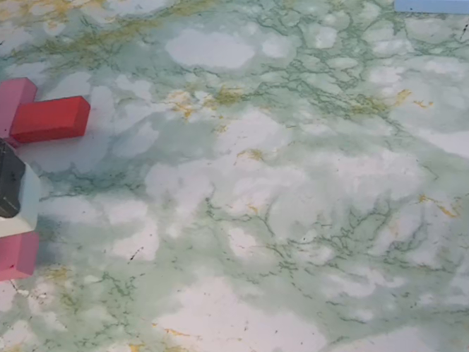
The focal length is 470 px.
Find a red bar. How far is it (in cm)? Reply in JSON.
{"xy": [44, 119], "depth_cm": 39.6}
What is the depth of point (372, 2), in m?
0.394
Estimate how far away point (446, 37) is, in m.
0.365
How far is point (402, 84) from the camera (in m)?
0.355
